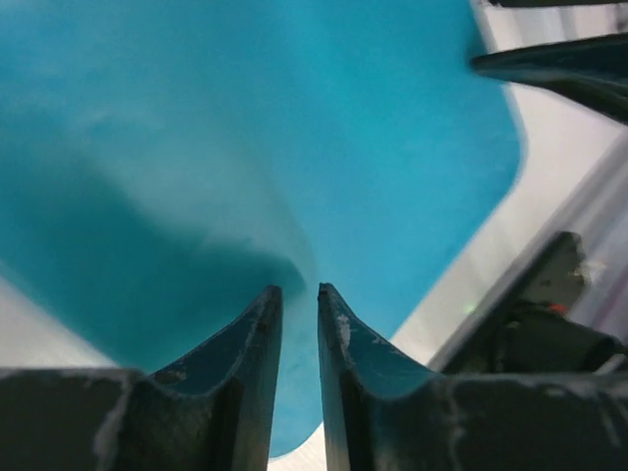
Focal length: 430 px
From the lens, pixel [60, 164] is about 11.5 centimetres away.
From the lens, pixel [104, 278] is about 12.5 centimetres away.
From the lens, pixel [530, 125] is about 30.7 centimetres away.
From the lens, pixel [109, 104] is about 11.9 centimetres away.
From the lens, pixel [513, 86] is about 29.0 centimetres away.
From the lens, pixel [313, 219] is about 15.8 centimetres away.
